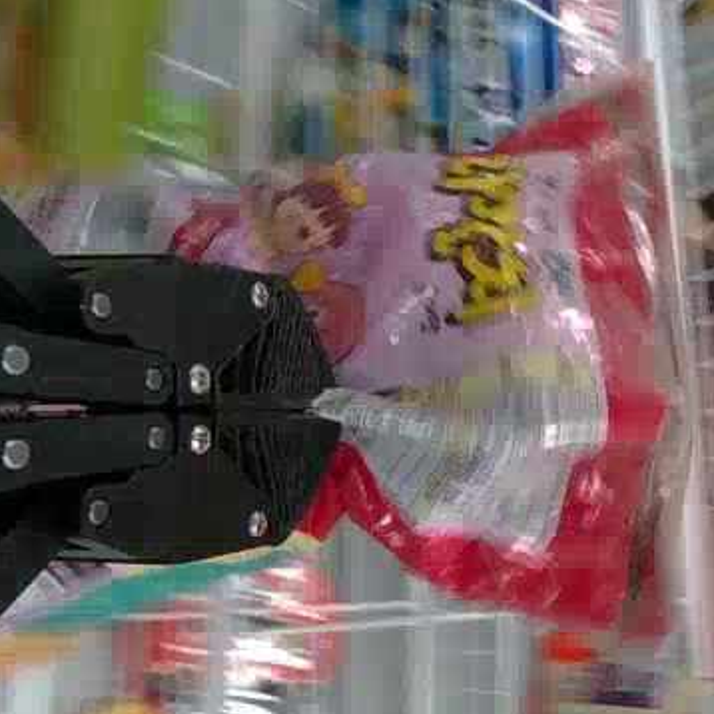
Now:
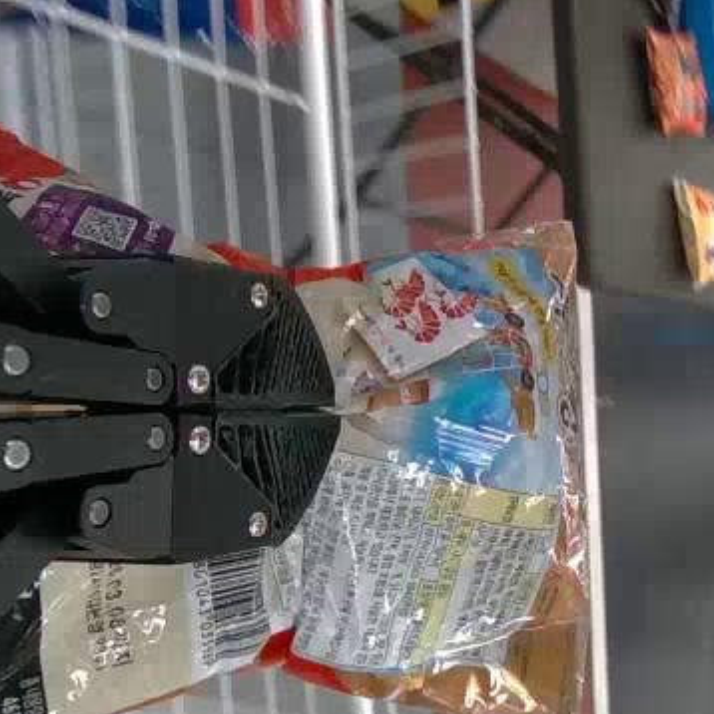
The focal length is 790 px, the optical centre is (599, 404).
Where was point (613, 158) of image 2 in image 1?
out of view
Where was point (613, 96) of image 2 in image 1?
out of view
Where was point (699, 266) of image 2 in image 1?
out of view
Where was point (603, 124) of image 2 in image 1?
out of view
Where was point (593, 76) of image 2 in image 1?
out of view
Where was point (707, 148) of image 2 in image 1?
out of view
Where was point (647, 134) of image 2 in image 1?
out of view
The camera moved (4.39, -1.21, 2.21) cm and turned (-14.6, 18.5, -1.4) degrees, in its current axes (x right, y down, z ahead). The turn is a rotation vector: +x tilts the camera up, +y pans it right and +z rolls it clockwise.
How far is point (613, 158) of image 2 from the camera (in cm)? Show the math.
Same point in image 1: out of view, so can't triangulate
Depth by eye ≈ 115.3 cm
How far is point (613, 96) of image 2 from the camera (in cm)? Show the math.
Same point in image 1: out of view, so can't triangulate
Depth by eye ≈ 116.2 cm
